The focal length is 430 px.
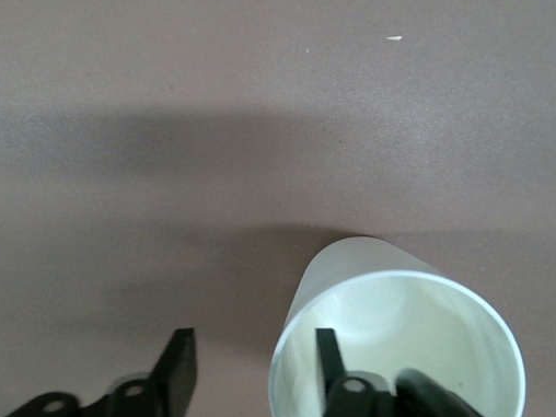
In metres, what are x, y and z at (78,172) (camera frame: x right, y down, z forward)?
(-0.097, -0.018, 0.205)

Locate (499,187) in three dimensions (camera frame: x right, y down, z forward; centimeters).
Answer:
(10.3, -1.0, 19.6)

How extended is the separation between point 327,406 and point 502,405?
0.060 metres

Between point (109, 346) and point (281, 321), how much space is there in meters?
0.090

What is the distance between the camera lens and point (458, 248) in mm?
202

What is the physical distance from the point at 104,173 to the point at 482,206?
0.181 meters

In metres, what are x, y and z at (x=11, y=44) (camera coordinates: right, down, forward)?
(-0.126, -0.078, 0.196)

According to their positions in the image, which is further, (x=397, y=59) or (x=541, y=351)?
(x=541, y=351)

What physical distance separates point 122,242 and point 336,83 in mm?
129

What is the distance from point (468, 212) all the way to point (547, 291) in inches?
2.19

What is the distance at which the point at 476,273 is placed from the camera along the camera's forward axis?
0.204 metres

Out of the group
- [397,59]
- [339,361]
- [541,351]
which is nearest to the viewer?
[339,361]

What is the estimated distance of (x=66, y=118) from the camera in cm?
20.1

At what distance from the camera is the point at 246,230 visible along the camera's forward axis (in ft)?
0.676

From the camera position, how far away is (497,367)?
0.134 meters

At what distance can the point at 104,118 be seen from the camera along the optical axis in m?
0.200

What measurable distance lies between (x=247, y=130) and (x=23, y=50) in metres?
0.113

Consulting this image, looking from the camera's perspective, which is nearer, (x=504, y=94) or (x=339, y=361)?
(x=339, y=361)

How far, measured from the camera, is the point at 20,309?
0.722 ft

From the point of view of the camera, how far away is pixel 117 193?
206mm

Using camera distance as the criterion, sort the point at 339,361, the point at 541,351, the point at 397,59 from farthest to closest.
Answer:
the point at 541,351 > the point at 397,59 > the point at 339,361

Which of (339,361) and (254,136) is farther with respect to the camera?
(254,136)

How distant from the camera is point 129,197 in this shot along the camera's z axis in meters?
0.206
